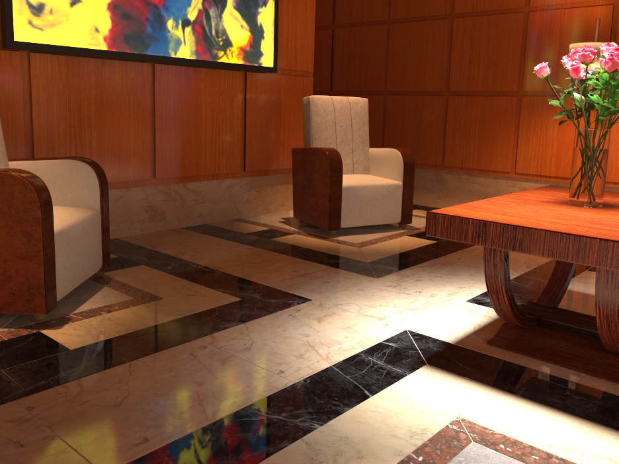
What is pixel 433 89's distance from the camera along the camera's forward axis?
20.7 feet

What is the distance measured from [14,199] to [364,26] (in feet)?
17.8

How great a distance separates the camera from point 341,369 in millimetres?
2002

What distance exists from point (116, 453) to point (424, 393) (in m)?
0.91

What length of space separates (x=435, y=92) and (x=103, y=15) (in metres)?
3.92

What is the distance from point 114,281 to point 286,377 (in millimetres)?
1328

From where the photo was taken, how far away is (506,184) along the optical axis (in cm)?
596

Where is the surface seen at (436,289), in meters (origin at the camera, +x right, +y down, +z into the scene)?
(0.63, 0.28, 2.91)

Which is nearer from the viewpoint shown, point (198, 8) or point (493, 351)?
point (493, 351)

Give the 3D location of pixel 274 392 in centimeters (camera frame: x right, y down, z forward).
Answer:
(-11, 49, 183)

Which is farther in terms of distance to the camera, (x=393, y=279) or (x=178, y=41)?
(x=178, y=41)

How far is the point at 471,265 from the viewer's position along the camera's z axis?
3385 millimetres

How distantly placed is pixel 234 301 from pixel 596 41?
12.6 feet

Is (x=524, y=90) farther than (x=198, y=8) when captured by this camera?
Yes

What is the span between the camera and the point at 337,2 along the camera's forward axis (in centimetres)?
699

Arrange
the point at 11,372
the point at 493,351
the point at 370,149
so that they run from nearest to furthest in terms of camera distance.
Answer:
the point at 11,372, the point at 493,351, the point at 370,149

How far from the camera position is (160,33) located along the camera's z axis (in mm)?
3668

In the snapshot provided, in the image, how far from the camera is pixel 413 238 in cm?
406

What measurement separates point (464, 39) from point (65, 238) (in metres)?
4.86

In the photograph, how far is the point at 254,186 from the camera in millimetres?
4637

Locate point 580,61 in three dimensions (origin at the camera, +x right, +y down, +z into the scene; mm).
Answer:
(985, -620, 2091)

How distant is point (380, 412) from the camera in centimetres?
173

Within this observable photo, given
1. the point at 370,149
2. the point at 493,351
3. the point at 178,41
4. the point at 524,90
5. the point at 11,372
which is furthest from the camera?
the point at 524,90
